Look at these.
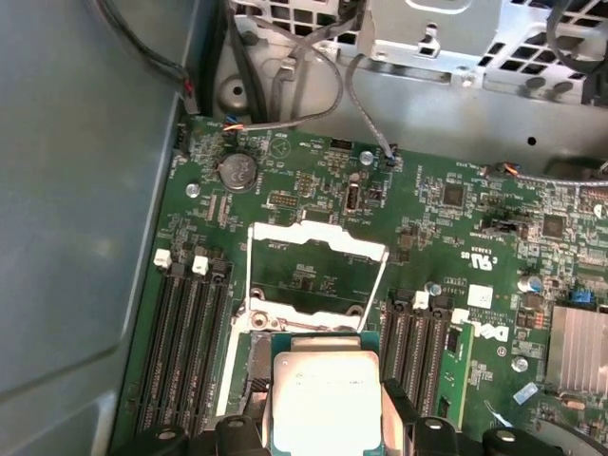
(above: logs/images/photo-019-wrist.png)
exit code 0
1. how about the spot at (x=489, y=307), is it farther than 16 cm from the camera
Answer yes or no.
yes
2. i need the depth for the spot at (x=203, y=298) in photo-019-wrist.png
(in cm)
20.8
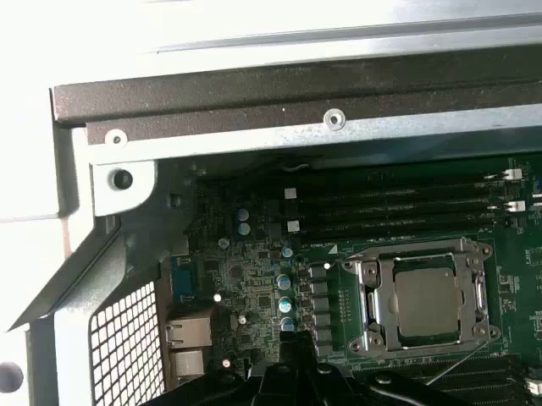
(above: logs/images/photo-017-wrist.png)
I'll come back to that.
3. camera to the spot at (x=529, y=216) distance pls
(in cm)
22.7
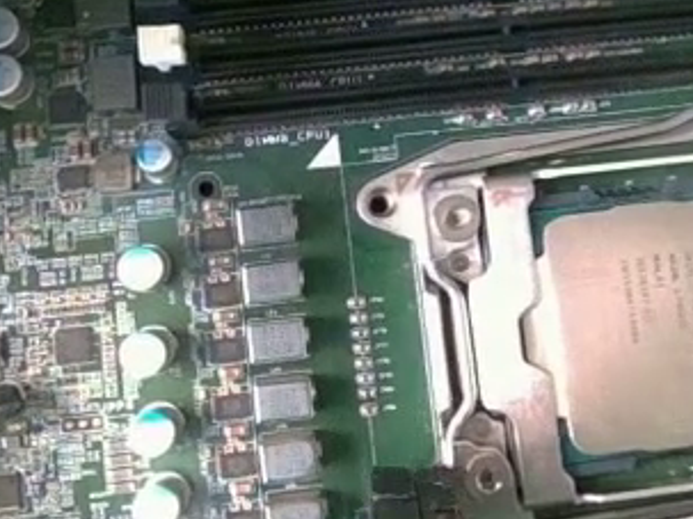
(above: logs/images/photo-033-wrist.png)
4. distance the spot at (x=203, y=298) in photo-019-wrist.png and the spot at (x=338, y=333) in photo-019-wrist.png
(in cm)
8.6
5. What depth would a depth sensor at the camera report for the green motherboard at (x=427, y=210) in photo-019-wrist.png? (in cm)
21.6
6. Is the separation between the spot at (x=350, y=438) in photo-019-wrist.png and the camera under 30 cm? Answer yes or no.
yes
